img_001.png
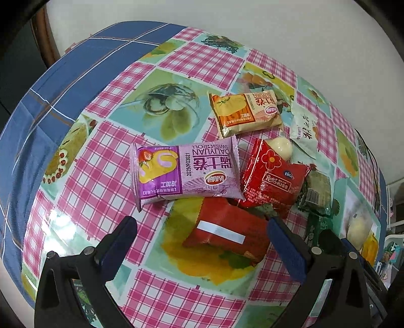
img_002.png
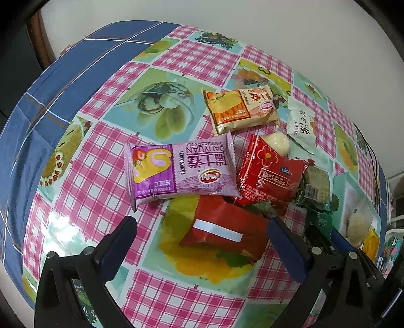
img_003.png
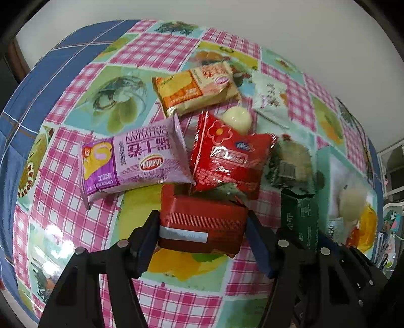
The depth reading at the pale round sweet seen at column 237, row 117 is 13.8 cm.
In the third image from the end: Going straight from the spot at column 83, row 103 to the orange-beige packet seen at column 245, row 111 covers 22.9 cm.
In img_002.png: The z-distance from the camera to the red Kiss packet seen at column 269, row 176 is 13.1 cm.
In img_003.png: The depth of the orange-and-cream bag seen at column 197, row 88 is 14.9 cm.
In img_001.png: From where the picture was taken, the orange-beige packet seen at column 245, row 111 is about 16.9 cm away.
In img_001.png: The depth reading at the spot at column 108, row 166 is 14.8 cm.
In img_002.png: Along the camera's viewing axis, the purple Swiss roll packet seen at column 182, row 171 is 12.4 cm out.
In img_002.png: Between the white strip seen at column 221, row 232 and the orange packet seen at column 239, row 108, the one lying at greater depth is the orange packet.
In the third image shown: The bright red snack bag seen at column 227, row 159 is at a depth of 11.7 cm.
